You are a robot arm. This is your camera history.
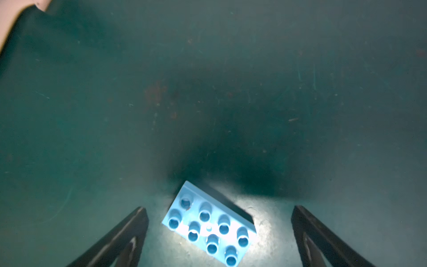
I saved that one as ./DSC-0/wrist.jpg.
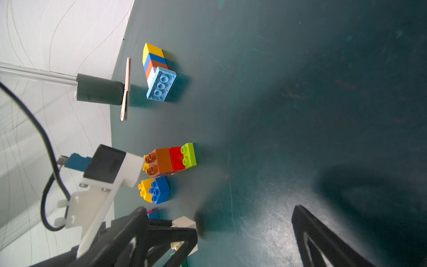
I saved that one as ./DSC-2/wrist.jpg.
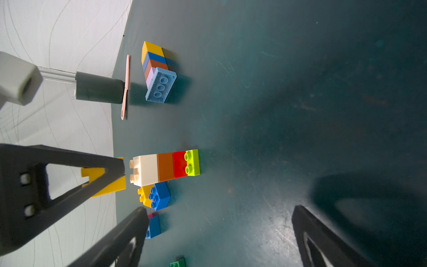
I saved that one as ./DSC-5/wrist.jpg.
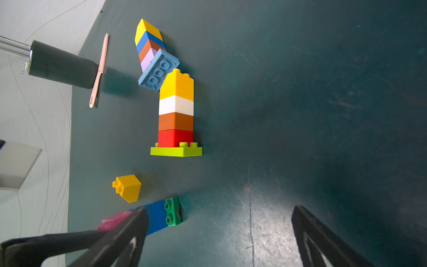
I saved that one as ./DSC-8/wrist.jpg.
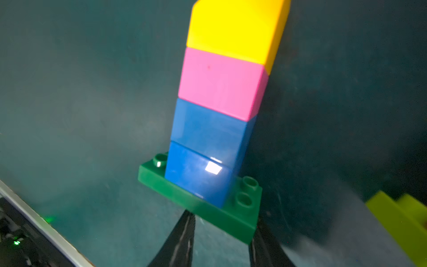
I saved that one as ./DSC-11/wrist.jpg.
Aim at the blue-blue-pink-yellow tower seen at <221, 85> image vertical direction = up
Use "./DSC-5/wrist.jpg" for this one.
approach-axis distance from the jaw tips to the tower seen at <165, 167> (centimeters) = 8
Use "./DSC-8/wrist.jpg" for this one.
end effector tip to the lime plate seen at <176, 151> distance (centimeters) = 9
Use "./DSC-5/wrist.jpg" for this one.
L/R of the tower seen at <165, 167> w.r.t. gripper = left
